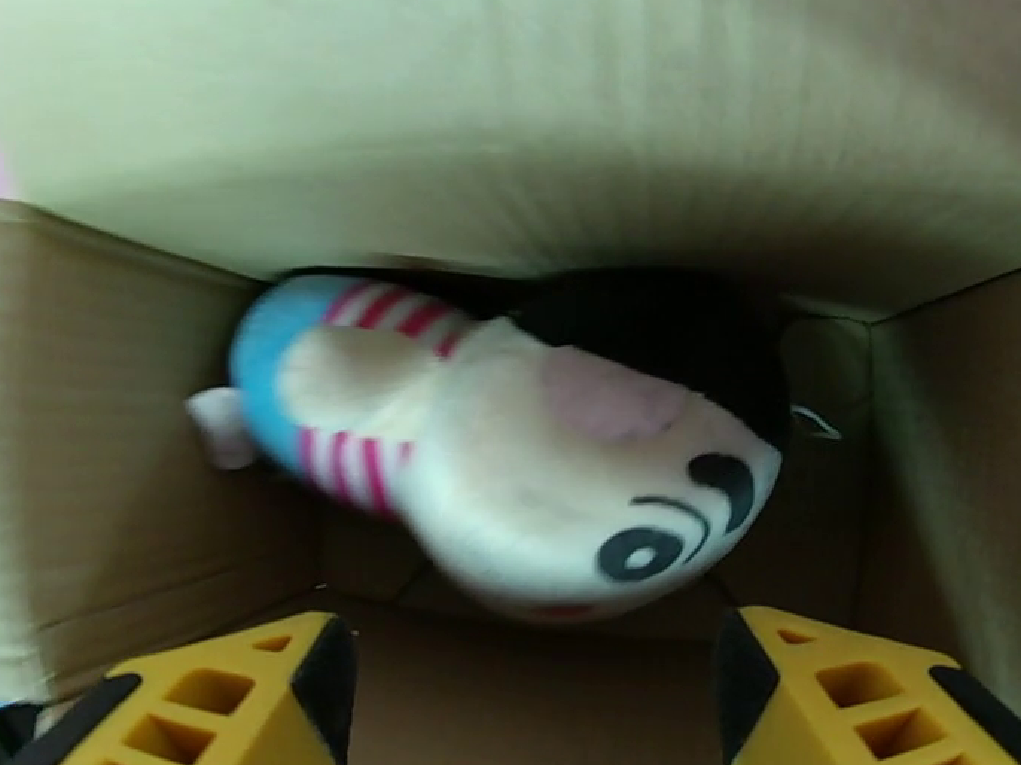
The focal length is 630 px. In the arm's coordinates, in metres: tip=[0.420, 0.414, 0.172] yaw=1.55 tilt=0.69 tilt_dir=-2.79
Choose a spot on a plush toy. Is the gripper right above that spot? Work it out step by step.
Plush toy: pixel (576, 447)
Going straight down, the gripper lands at: (587, 584)
Offset right in the image ~ -0.001 m
Offset up in the image ~ 0.031 m
Image right, in the arm's axes = (cos(yaw), sin(yaw)) = (cos(1.55), sin(1.55)) = (0.021, 1.000)
Image up, in the arm's axes = (-sin(yaw), cos(yaw)) = (-1.000, 0.021)
Move = offset right * image right + offset up * image up = -0.001 * (0.021, 1.000) + 0.031 * (-1.000, 0.021) = (-0.031, 0.000) m
Goal = tip + move = (0.420, 0.414) + (-0.031, 0.000) = (0.389, 0.414) m
Length of the move = sqrt((-0.031)**2 + 0.000**2) = 0.031 m
Lined up (within 0.02 m)? 0.031 >= 0.02, so no
